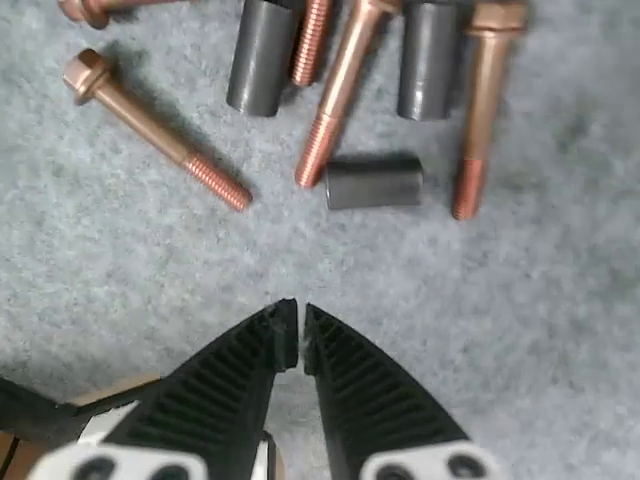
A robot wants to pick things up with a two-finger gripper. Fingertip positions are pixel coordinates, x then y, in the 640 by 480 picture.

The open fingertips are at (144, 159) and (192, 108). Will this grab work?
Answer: Yes

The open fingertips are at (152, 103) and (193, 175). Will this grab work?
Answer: No

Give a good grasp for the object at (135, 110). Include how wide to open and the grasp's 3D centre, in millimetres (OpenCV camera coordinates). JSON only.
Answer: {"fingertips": [[143, 164], [200, 109]], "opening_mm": 33, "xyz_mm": [-59, -38, 168]}

